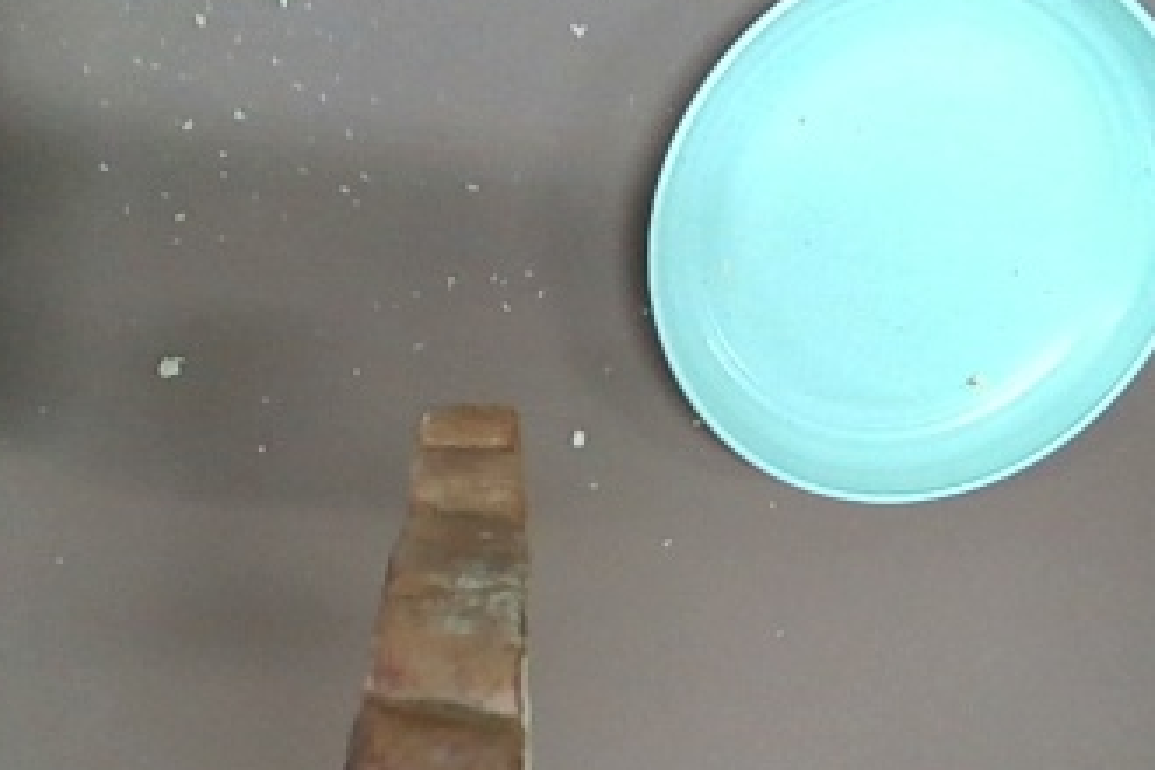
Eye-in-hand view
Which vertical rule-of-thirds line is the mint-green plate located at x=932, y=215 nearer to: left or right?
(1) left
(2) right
2

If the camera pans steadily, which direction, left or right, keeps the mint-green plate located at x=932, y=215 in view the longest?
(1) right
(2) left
1

